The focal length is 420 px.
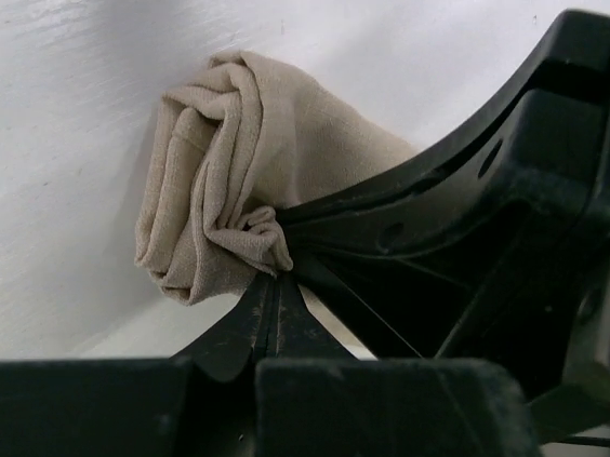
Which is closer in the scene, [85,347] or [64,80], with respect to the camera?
[64,80]

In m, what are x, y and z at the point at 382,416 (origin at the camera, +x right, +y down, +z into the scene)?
(0.006, 0.014, 0.031)

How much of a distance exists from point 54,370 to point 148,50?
0.12m

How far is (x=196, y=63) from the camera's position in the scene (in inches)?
5.50

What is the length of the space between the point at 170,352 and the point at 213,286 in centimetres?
5.2

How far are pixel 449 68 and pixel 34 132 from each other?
18.4 cm

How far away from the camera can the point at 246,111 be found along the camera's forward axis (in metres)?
0.13

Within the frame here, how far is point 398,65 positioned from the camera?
0.19 metres

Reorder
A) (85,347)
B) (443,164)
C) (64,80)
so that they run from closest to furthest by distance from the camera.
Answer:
(443,164), (64,80), (85,347)

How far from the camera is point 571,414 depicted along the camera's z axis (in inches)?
2.76

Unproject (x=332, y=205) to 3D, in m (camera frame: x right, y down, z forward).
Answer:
(0.008, -0.007, 0.129)

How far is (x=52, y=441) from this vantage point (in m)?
0.03

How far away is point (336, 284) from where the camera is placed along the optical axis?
0.13 metres

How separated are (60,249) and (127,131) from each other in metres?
0.04

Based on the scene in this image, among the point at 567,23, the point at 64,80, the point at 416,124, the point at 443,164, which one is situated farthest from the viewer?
the point at 416,124

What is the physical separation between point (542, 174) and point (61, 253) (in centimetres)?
13.4

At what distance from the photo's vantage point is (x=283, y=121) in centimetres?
13.9

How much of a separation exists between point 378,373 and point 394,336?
9.4cm

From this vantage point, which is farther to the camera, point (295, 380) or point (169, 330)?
point (169, 330)

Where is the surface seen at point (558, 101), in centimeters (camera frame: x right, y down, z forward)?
(3.9, -2.0, 6.6)

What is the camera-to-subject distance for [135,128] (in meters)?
0.14

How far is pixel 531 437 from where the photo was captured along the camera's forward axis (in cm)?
3.1

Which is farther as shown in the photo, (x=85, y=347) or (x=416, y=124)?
(x=416, y=124)
